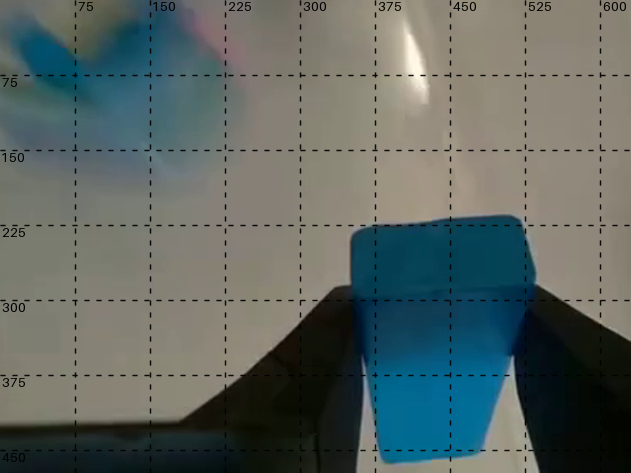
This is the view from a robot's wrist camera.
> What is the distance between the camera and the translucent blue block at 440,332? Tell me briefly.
9.4 cm from the camera.
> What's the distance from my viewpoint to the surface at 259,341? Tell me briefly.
Maybe 26.8 cm.
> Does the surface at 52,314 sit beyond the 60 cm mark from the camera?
Nope
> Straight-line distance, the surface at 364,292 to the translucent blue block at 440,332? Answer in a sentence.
It comes to 1.8 cm.
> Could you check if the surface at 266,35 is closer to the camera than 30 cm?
Nope
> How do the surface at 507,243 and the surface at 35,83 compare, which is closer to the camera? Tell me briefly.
The surface at 507,243.
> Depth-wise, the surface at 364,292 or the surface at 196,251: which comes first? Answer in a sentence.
It looks like the surface at 364,292 is nearer.
